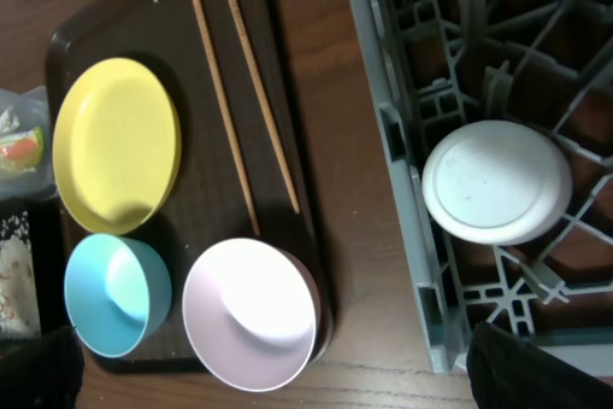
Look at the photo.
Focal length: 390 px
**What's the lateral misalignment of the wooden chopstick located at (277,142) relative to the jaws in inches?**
0.3 in right

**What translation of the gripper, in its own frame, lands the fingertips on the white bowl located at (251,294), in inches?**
0.6 in left; 5.4 in down; 8.4 in forward

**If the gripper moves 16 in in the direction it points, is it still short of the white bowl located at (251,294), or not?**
No

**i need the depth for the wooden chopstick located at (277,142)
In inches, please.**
About 13.1 in

